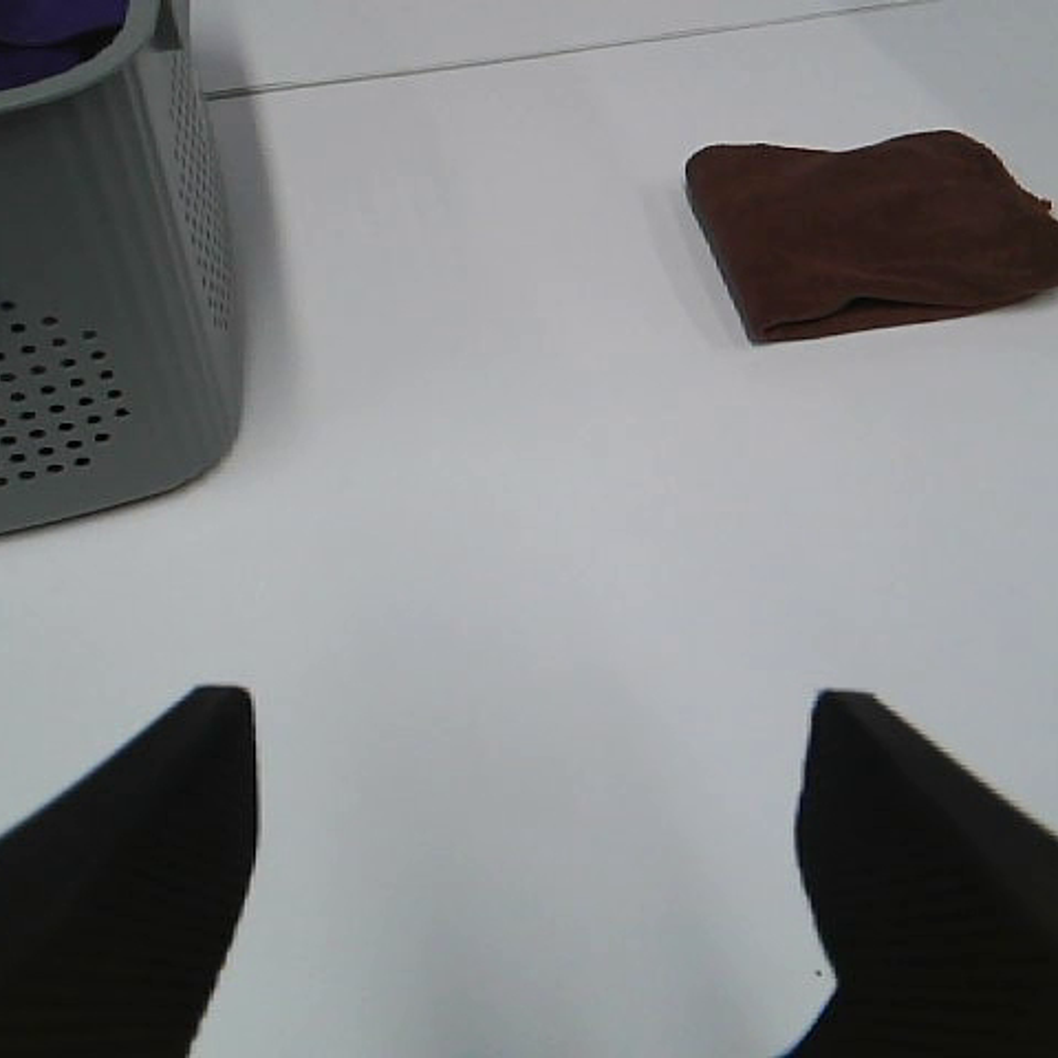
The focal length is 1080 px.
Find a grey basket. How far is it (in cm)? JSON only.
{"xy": [56, 331], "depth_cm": 37.9}
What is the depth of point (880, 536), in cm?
45.4
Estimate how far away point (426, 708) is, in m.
0.402
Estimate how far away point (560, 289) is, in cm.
55.8
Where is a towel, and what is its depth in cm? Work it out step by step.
Pixel: (880, 228)
Edge pixels: (710, 246), (1055, 217)
Span in pixels = √((1055 - 710)² + (246 - 217)²) = 346 px
True span ≈ 18.0 cm
Depth = focal length · true span / span in pixels = 1080 · 18.0 / 346 = 56.2 cm
